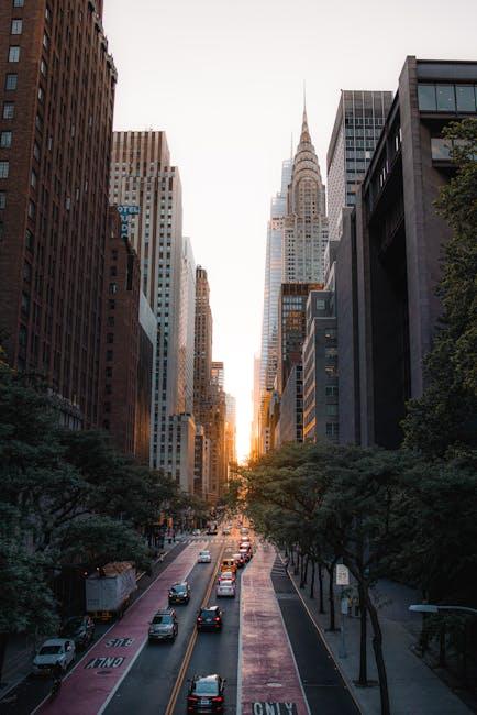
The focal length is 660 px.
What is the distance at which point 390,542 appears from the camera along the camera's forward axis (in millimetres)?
28031

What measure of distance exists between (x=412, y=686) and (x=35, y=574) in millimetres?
17626

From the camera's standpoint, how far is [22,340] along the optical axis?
5634 centimetres

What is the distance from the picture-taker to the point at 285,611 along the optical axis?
156 ft

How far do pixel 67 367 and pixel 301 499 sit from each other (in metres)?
42.9

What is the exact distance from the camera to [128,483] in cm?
4675

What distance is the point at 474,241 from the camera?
22547 millimetres

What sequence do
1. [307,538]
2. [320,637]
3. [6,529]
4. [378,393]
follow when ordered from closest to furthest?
[6,529] < [307,538] < [320,637] < [378,393]

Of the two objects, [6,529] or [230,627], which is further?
[230,627]

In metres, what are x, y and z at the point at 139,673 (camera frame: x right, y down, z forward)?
(-4.55, 14.45, 30.05)

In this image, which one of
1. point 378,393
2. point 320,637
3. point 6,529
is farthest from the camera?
point 378,393

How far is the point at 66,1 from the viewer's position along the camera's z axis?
70.9 meters

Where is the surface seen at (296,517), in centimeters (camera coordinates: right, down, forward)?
(285, 791, 3250)

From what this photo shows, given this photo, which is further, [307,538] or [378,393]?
[378,393]

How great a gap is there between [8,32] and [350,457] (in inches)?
2071

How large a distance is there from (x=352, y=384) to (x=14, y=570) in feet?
200

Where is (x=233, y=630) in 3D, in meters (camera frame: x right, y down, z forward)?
(-0.30, 16.63, 40.00)

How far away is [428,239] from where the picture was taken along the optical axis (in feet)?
157

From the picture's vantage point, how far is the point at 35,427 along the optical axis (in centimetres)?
2933

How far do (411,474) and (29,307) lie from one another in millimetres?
42724

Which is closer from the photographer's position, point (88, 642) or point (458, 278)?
point (458, 278)

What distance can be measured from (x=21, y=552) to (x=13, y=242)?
138 ft

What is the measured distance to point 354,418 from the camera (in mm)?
74250
